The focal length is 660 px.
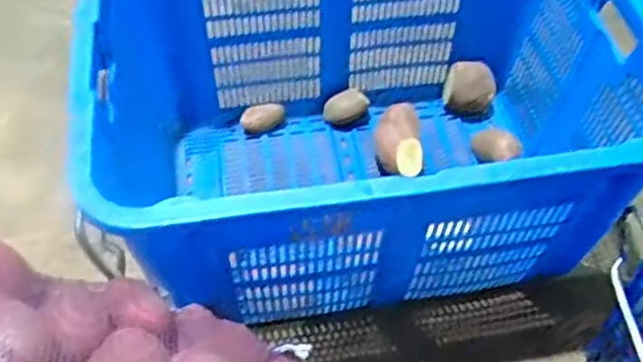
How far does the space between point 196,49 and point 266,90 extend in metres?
0.138

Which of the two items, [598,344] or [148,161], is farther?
[148,161]

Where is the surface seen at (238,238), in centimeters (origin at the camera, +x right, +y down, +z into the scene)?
(-11.3, 7.8, 90.3)

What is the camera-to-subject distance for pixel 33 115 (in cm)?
111.4

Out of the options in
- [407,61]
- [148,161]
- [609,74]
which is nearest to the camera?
[609,74]

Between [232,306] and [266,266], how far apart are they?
7.4 centimetres

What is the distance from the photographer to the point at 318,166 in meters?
1.105

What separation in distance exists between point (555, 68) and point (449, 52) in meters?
0.194

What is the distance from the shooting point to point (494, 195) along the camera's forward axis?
88.2 centimetres

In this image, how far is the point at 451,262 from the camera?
3.026 ft

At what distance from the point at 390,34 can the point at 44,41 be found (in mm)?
582

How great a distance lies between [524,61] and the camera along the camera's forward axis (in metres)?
1.075

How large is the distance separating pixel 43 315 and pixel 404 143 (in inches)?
24.70

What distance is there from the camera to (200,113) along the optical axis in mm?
1097

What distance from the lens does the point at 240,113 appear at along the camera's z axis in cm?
111.0

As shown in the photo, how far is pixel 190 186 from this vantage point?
3.499 ft

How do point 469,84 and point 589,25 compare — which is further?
point 469,84

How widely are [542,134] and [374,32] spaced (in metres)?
0.316

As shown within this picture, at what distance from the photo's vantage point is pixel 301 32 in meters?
1.065

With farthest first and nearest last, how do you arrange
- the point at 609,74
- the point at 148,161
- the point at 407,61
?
1. the point at 407,61
2. the point at 148,161
3. the point at 609,74

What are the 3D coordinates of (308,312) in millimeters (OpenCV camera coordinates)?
(-19, 188, 948)

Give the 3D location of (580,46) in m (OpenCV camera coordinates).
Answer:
(0.363, -0.189, 0.933)

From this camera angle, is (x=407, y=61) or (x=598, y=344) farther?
(x=407, y=61)
